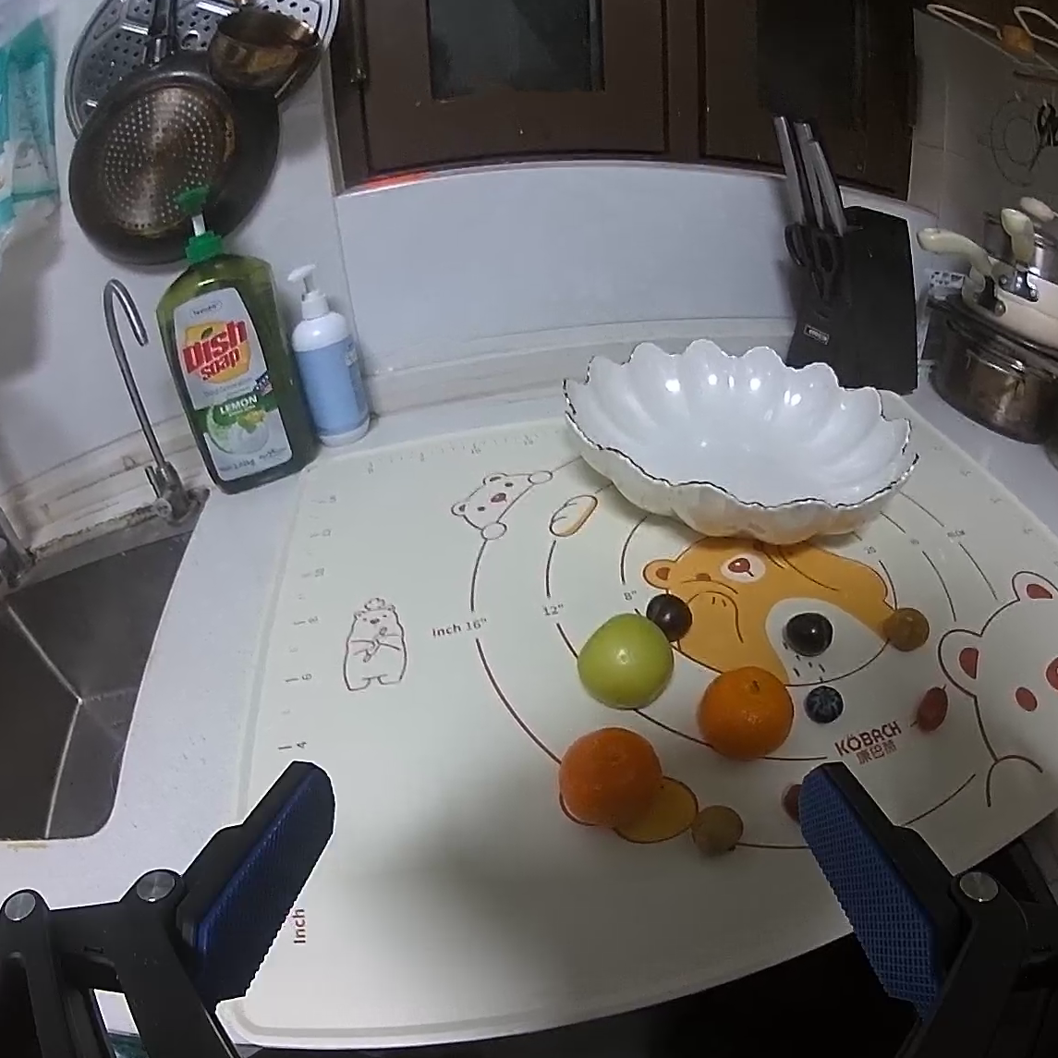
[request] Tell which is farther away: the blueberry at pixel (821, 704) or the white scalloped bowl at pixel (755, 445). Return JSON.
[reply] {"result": "white scalloped bowl"}
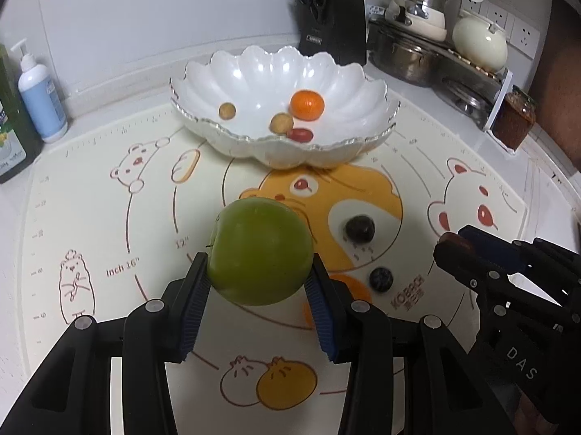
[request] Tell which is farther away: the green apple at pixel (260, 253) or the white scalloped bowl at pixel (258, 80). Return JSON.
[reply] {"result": "white scalloped bowl"}
